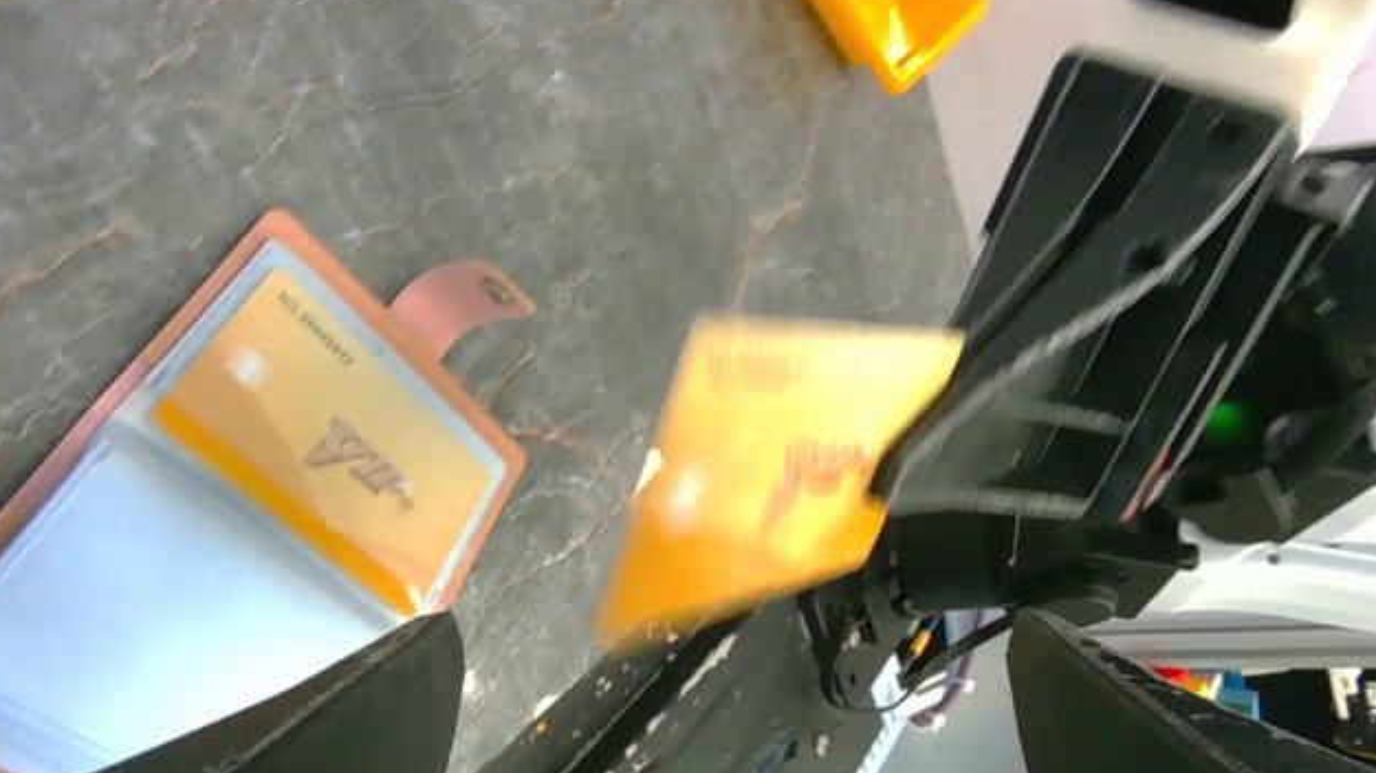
What horizontal direction, left or right, takes the gold card located at [798, 395] to the tan credit card located at [300, 415] in this picture?
1) left
2) right
Answer: 1
So to get the tan credit card located at [300, 415] to the gold card located at [798, 395], are we moving it closer to the camera or farther from the camera?
1) farther
2) closer
Answer: 2
